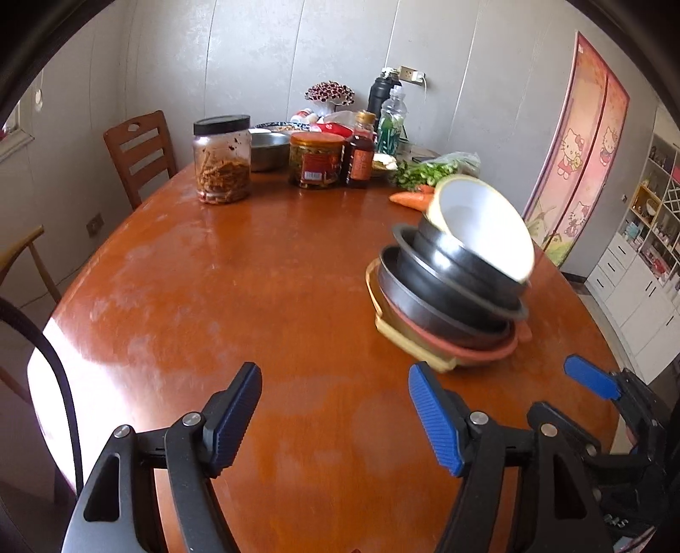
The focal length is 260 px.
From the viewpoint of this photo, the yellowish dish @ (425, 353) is 193 millimetres away.
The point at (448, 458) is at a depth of 63 millimetres.
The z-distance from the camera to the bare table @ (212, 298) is 238 millimetres.
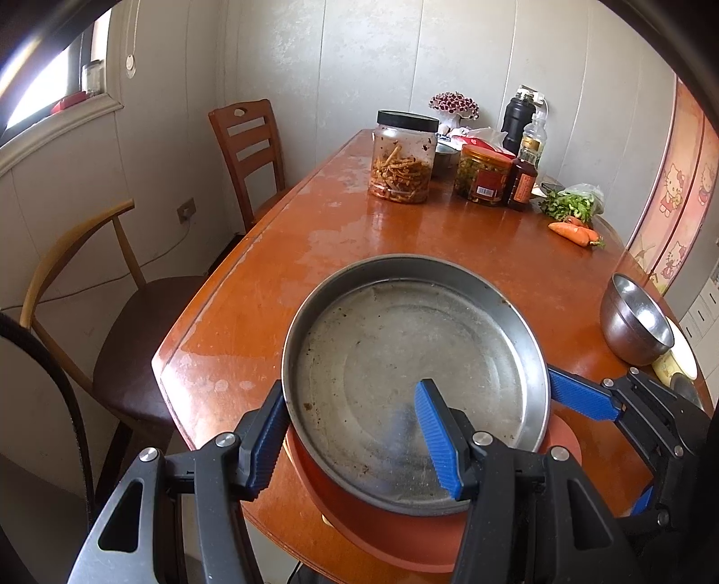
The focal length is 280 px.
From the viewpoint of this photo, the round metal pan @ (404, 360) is 146 millimetres away.
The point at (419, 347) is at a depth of 151 millimetres.
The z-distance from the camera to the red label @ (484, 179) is 407 millimetres.
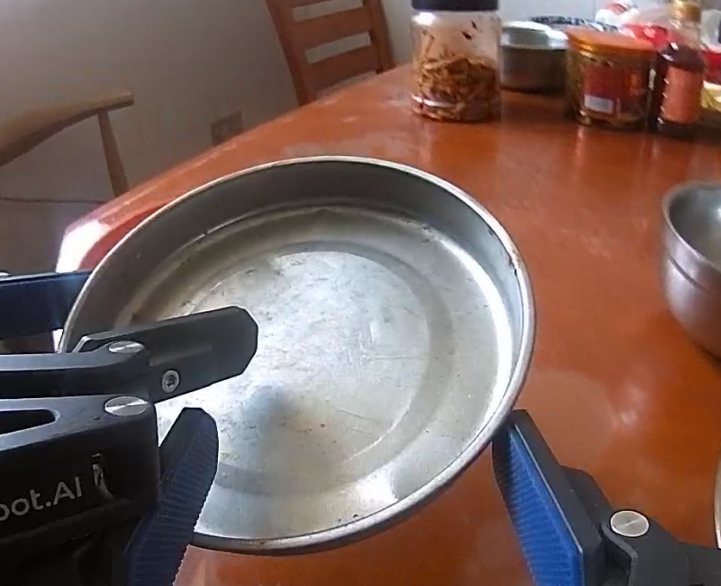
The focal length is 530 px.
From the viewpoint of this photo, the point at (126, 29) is 1006 millimetres away.
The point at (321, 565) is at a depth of 171 millimetres.
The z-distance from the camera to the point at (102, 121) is 939 millimetres.
